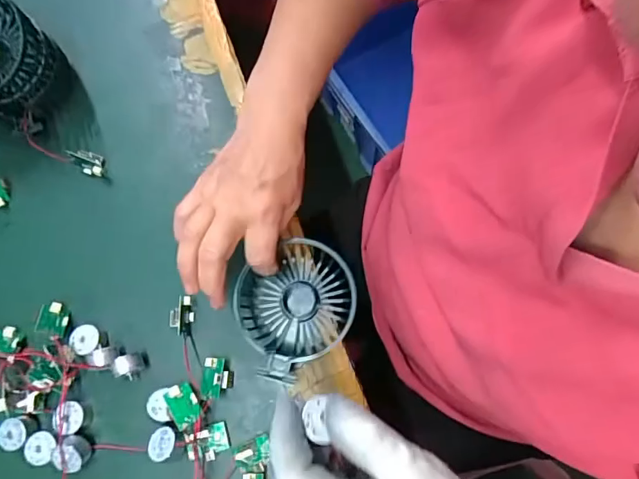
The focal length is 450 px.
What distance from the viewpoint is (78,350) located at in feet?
1.16

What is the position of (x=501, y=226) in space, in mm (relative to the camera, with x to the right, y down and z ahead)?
(111, -8, 272)

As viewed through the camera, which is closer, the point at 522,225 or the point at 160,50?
the point at 522,225

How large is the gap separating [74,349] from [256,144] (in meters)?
0.21

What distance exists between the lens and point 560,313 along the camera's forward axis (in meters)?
0.24

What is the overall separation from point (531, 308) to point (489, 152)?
0.314 feet

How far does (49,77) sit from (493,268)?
394mm

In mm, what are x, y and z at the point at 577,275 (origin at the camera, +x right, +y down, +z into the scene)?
(127, 18, 220)

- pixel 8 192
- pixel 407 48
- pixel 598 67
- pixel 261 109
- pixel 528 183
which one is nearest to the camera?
pixel 598 67

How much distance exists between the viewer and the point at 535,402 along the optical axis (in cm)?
27.5

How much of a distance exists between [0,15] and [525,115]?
1.400 ft

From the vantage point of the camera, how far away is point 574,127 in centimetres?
21.8

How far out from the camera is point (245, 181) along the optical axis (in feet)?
1.01

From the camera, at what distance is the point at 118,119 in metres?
0.41

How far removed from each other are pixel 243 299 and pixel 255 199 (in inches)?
3.44

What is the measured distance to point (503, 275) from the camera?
0.895ft

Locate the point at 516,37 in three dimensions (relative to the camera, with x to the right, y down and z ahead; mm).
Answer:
(106, -109, 242)

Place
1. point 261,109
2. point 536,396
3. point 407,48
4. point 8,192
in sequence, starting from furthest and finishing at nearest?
point 407,48 → point 8,192 → point 261,109 → point 536,396

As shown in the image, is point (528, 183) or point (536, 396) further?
point (536, 396)

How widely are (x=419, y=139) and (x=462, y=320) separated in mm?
130

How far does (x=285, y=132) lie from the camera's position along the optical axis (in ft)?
1.06

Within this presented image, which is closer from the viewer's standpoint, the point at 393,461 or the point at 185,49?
the point at 393,461

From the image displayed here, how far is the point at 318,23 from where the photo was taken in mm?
335
